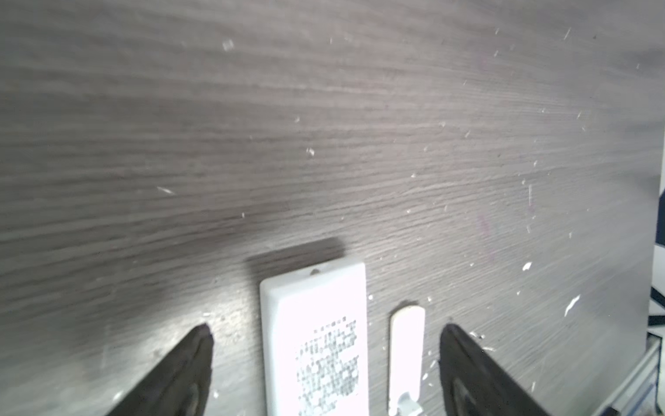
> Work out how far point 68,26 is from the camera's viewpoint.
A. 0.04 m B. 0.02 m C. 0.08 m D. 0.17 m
C
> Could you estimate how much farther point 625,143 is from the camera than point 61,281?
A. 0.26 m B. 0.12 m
A
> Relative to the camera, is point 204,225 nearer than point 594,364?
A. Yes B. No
A
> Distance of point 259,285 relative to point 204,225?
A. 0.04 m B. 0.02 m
A
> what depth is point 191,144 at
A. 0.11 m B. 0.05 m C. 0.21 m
A
